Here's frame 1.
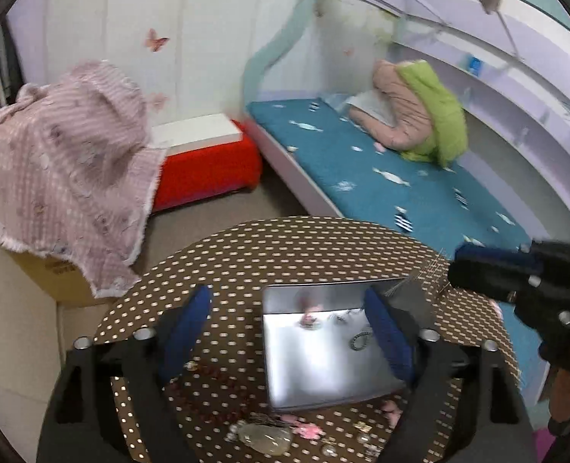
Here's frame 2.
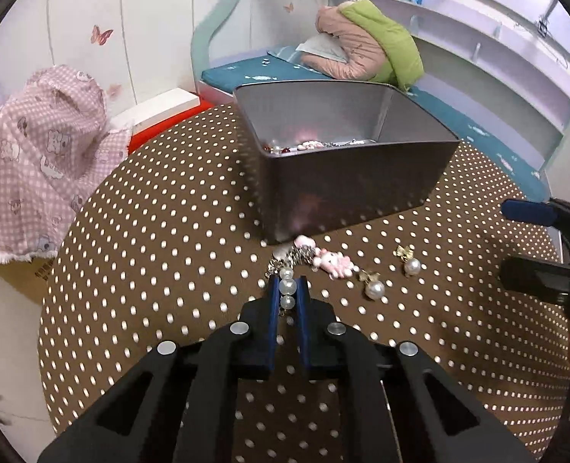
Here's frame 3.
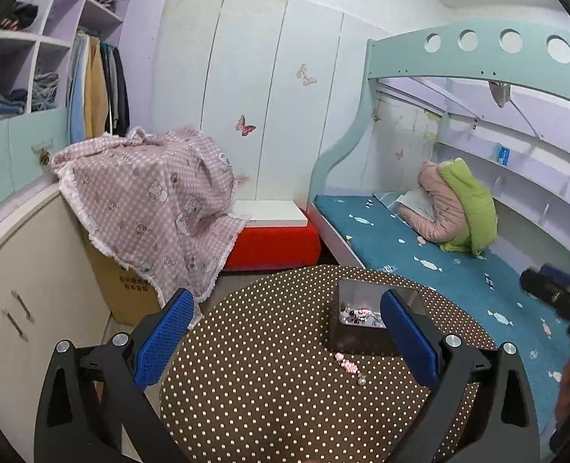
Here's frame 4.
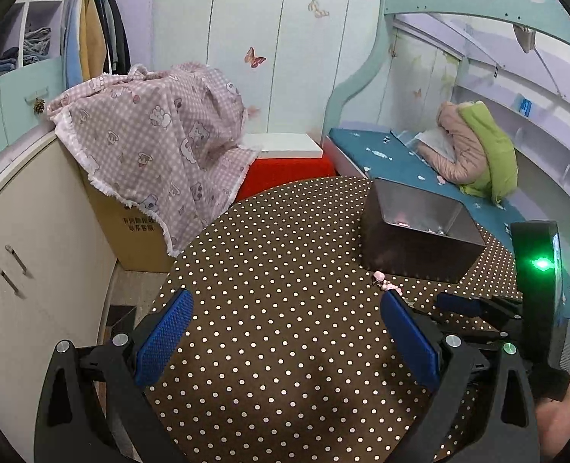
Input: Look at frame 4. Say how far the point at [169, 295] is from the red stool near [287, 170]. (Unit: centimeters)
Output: about 111.8 centimeters
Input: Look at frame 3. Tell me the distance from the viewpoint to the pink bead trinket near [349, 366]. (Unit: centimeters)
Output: about 27.5 centimeters
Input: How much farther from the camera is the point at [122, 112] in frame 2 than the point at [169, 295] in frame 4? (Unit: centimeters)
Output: 72.1 centimeters
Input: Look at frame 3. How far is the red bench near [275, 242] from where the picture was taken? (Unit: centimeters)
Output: about 136.5 centimeters
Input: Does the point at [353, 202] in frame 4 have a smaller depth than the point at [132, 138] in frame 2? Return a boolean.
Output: true
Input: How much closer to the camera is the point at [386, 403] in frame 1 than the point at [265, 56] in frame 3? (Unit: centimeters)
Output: 96.1 centimeters
